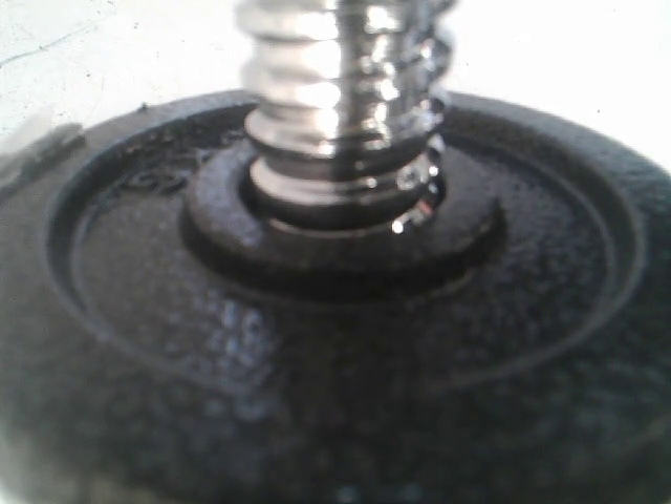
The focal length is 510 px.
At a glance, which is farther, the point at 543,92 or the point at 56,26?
the point at 543,92

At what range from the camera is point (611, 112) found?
10.73 inches

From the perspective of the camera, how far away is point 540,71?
10.26 inches

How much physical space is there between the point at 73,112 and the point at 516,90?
197mm

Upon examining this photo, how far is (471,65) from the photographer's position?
0.809ft

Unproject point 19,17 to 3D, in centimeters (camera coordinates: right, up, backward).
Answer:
(-11.1, 7.5, -18.4)

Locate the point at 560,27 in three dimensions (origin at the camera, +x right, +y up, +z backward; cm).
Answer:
(11.6, 10.3, -26.7)

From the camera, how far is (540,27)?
26.2cm

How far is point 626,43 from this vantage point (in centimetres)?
28.1

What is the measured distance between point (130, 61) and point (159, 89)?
1.4 centimetres

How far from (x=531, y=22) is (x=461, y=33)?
1.66 inches

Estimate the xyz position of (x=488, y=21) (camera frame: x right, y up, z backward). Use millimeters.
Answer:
(75, 100, -251)

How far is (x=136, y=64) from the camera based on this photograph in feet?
0.645

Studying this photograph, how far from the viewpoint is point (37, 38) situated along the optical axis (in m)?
0.185

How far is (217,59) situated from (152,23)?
2.7 centimetres

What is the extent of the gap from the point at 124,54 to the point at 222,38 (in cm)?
3.8

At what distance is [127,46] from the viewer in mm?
196

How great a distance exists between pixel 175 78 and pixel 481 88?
14.0 centimetres

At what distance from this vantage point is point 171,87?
200mm
